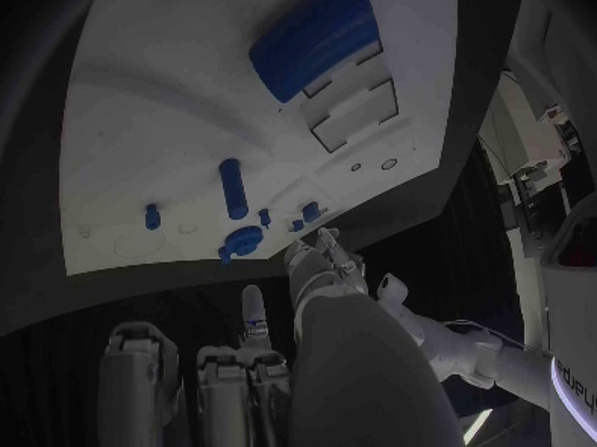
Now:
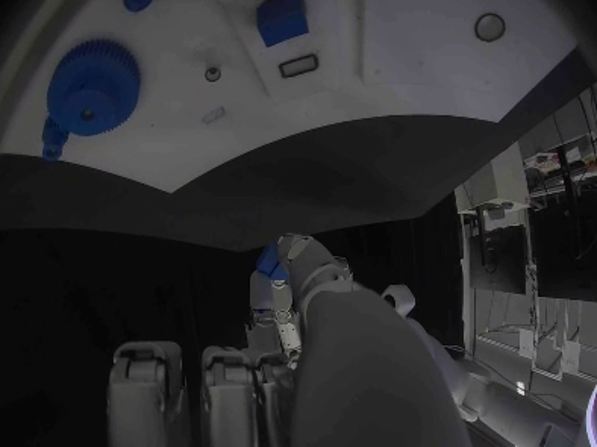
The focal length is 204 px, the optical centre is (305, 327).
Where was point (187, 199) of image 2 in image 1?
[276, 259]
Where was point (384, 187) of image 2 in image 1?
[393, 217]
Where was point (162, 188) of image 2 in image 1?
[264, 258]
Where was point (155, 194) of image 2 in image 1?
[259, 261]
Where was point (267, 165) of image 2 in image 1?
[317, 236]
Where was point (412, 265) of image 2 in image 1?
[461, 250]
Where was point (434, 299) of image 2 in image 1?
[485, 278]
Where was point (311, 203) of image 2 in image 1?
[350, 239]
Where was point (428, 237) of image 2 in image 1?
[471, 219]
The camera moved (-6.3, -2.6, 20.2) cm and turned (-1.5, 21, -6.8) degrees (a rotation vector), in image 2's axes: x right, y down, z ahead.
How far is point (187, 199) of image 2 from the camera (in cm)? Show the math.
In image 1: (276, 259)
Lens distortion: too large to triangulate
Depth by eye: about 22.7 cm
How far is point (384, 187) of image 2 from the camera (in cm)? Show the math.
In image 1: (393, 217)
Lens distortion: too large to triangulate
Depth by eye: about 29.6 cm
